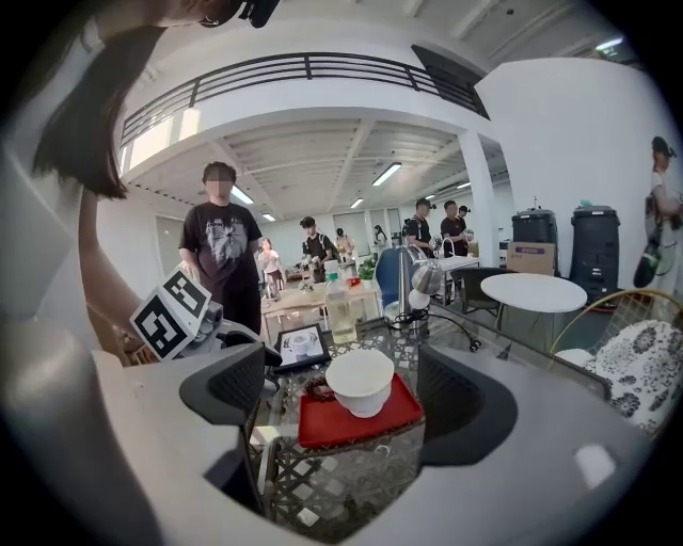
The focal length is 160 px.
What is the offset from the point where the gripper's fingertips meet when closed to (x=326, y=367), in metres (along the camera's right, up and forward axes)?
(-0.026, -0.194, 0.260)

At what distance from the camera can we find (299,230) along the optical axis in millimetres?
4695

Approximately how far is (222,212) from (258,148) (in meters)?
1.879

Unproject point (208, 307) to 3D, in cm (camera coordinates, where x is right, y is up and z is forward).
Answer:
(-16.7, -5.0, 17.1)

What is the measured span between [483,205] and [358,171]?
2684 millimetres

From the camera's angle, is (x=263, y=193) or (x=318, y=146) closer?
(x=318, y=146)

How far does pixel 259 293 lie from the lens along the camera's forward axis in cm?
108.0

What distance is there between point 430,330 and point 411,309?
9.2 cm

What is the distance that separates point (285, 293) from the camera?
6.387 ft

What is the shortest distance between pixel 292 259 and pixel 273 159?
2.837 meters

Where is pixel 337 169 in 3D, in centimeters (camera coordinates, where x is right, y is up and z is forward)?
(-3.4, 218.2, 320.9)

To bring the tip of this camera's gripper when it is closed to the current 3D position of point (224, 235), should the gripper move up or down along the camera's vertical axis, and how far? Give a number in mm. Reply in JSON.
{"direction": "up", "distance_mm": 259}

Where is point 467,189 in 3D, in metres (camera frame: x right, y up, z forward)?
(3.840, 2.373, 3.785)

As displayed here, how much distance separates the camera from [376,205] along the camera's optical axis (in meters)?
4.831

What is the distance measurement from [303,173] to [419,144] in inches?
95.38

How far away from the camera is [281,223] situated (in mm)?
4698

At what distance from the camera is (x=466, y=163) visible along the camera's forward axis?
175.4 cm

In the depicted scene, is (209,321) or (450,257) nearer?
(209,321)

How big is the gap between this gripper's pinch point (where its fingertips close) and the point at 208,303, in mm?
179

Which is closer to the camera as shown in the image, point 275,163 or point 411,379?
point 411,379

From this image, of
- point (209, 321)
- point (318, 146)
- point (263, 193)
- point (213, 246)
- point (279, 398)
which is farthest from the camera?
point (263, 193)

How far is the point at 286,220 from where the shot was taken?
4.705m

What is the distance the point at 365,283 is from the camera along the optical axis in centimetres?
164.7

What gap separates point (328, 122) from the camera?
1.713 meters

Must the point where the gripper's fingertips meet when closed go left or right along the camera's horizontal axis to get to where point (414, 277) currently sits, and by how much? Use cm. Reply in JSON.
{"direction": "right", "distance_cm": 15.8}

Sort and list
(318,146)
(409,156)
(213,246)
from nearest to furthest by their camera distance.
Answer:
(213,246) < (318,146) < (409,156)

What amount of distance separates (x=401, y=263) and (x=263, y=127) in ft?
7.835
